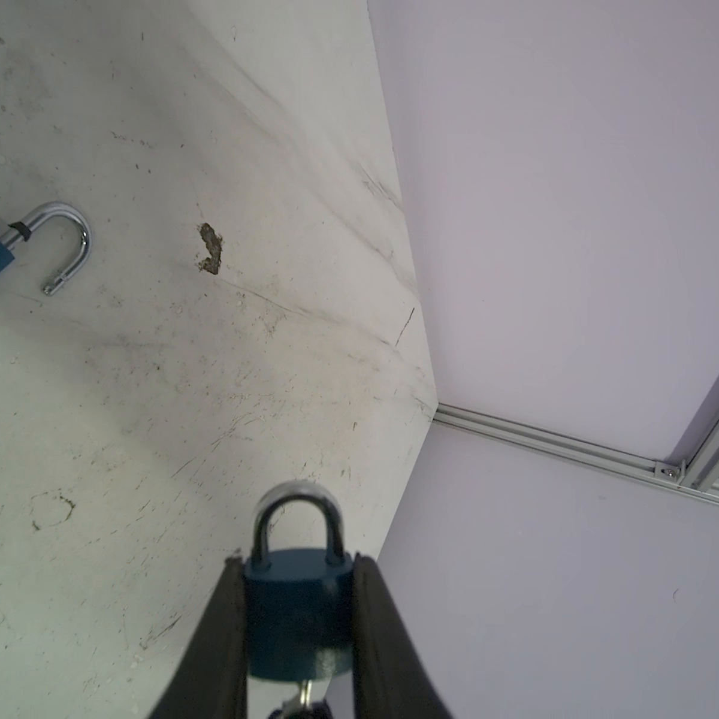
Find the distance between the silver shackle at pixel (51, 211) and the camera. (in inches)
The depth is 7.5 inches.

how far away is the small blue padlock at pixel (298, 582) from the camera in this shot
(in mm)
The small blue padlock at pixel (298, 582) sits about 82 millimetres away.

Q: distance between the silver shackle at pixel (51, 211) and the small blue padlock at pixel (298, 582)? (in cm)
Roughly 19.1 centimetres.

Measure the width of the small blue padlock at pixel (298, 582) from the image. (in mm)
I'd say 22 millimetres.

